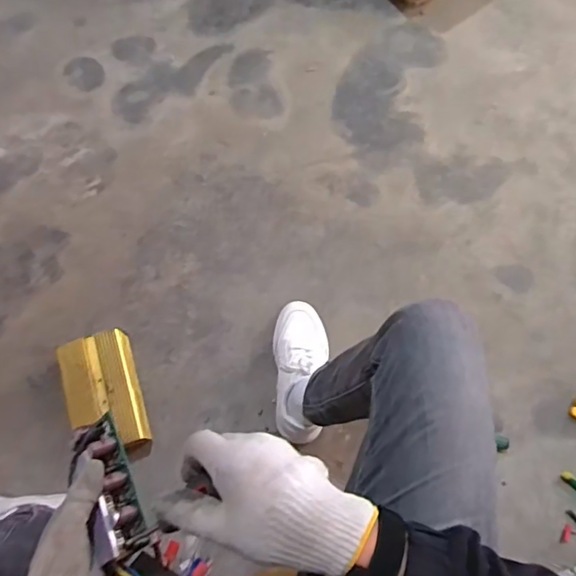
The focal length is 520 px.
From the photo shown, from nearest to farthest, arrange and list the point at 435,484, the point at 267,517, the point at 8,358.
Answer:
1. the point at 267,517
2. the point at 435,484
3. the point at 8,358

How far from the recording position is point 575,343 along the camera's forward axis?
1.02 metres

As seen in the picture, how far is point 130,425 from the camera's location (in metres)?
0.89

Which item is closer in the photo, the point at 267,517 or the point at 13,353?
the point at 267,517

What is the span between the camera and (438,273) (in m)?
1.06

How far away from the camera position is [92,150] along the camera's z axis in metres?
1.18

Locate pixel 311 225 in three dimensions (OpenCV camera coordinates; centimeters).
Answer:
(4.8, -12.9, 107.6)

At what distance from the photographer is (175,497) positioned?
0.39m

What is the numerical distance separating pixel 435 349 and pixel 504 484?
0.56m

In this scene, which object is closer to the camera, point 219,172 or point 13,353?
point 13,353

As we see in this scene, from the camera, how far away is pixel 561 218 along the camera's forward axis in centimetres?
112.1

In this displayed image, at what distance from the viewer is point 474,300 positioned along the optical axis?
1.05m

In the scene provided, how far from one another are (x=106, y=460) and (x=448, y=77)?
1.12 m

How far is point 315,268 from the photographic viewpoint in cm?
106.0

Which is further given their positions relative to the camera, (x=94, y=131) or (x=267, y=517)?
(x=94, y=131)

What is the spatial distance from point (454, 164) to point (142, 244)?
701mm

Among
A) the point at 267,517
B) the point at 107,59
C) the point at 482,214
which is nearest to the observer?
the point at 267,517

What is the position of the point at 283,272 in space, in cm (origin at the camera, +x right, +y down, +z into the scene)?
(-0.9, -3.2, 104.8)

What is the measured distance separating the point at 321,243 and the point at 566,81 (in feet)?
2.31

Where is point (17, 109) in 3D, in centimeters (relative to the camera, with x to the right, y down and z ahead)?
(-64.8, -42.7, 124.8)

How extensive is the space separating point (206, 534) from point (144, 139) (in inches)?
38.97

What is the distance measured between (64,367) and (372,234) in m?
0.65

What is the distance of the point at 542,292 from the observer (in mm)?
1058
